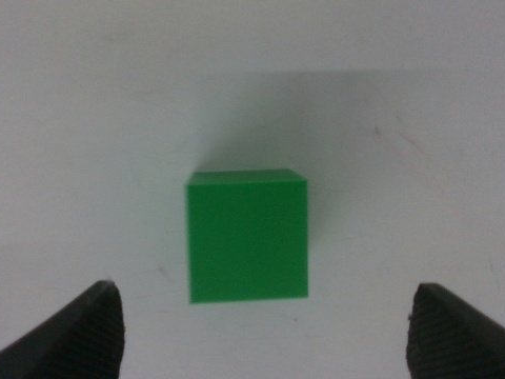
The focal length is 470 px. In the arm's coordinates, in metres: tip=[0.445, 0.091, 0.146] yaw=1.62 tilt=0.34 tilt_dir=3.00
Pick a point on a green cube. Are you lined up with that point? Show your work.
Green cube: at (247, 236)
Where the gripper would land: (241, 264)
Gap right in the image ≈ 0.003 m
Gap up in the image ≈ 0.012 m
Image right, in the arm's axes = (cos(yaw), sin(yaw)) = (cos(1.62), sin(1.62)) = (-0.049, 0.999)
Image up, in the arm's axes = (-sin(yaw), cos(yaw)) = (-0.999, -0.049)
Move = gap right * image right + gap up * image up = 0.003 * (-0.049, 0.999) + 0.012 * (-0.999, -0.049) = (-0.012, 0.002) m
Goal = tip + move = (0.445, 0.091) + (-0.012, 0.002) = (0.433, 0.093) m
Distance to move = sqrt((-0.012)^2 + 0.002^2) = 0.012 m
Lined up (within 0.02 m)? 0.012 < 0.02, so yes
